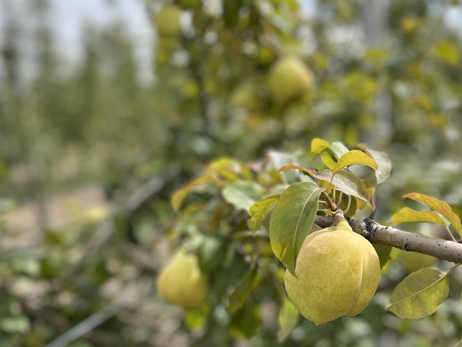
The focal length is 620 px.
[request] I'm curious how wide the yellow pear at 333,274 is.
A: 0.038 meters B: 0.018 meters C: 0.077 meters D: 0.158 meters
[reply] C: 0.077 meters
[request] Let me know the depth of the yellow pear at 333,274.
A: 0.905 meters B: 0.483 meters C: 1.695 meters
[reply] B: 0.483 meters
[request] Taking depth into account, what's the distance between the yellow pear at 333,274 and the tree branch at 453,256?
A: 0.137 meters B: 0.202 meters C: 0.093 meters
[reply] C: 0.093 meters
[request] What's the depth to the tree branch at 453,256?
A: 0.247 meters B: 0.446 meters
[reply] B: 0.446 meters
